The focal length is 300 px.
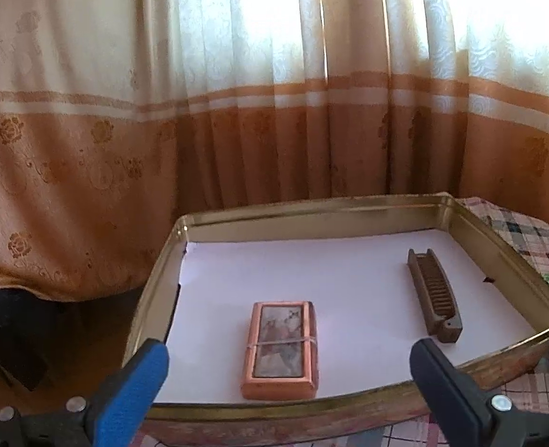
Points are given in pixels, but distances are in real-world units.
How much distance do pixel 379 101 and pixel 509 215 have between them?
318 millimetres

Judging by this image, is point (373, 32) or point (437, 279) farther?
point (373, 32)

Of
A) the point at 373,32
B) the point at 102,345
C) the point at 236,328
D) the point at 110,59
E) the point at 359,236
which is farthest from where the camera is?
the point at 102,345

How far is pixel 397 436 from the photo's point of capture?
12.3 centimetres

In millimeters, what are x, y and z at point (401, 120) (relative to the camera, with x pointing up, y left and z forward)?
(209, -245, 515)

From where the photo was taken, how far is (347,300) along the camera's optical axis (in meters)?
0.22

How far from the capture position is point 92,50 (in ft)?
2.26

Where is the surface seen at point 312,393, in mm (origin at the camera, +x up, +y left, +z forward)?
(-92, -20, 139)

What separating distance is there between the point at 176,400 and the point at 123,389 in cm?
10.1

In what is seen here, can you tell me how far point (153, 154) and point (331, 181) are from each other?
687 millimetres

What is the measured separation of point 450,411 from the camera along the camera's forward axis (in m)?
0.06

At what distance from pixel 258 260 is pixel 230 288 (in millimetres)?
42

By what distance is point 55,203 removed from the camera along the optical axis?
0.69 metres

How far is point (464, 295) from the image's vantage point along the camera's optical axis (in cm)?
20.5

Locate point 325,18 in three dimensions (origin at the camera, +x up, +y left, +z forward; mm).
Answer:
(460, -104, 530)

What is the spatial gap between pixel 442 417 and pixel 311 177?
0.67 m

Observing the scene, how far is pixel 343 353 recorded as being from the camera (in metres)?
0.17

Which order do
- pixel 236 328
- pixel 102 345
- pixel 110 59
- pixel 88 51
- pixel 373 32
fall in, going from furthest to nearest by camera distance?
pixel 102 345
pixel 110 59
pixel 88 51
pixel 373 32
pixel 236 328

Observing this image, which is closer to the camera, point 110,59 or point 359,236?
point 359,236

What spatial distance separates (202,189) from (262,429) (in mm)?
1099

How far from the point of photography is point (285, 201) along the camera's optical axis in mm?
837

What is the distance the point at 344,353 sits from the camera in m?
0.17

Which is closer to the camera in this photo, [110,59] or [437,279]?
[437,279]
